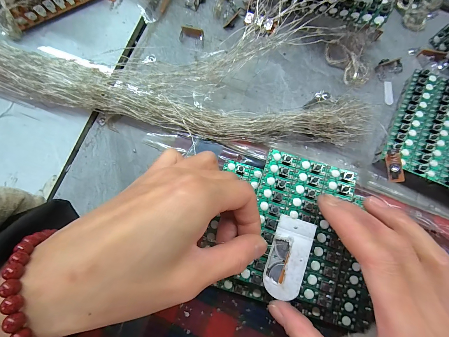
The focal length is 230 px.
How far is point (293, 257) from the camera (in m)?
0.145
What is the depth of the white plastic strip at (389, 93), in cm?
21.2
